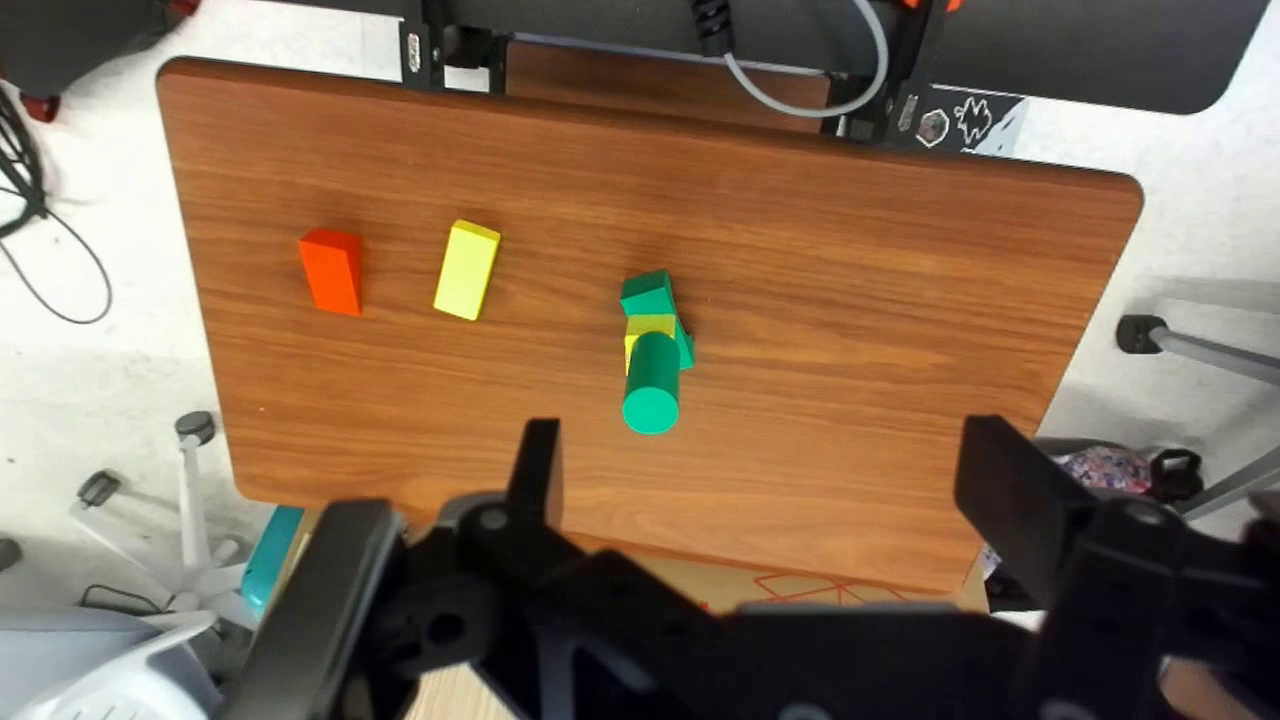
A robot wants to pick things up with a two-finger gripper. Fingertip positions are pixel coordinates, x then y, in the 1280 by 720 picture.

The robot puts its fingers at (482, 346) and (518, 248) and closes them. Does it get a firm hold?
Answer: No

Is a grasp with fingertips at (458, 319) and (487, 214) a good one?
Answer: Yes

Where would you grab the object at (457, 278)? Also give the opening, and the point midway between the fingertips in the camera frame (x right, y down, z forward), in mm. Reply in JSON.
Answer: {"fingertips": [[431, 254], [507, 282]], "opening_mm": 52, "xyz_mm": [-111, -61, 478]}

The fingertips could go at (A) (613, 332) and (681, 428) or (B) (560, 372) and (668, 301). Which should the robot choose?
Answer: A

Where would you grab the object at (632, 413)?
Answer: [[618, 401], [697, 365]]

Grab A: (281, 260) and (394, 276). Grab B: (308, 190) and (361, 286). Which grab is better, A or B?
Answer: A

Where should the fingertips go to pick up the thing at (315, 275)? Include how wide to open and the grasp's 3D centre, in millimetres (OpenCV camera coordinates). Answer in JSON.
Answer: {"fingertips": [[298, 265], [376, 279]], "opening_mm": 53, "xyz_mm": [-200, -59, 486]}

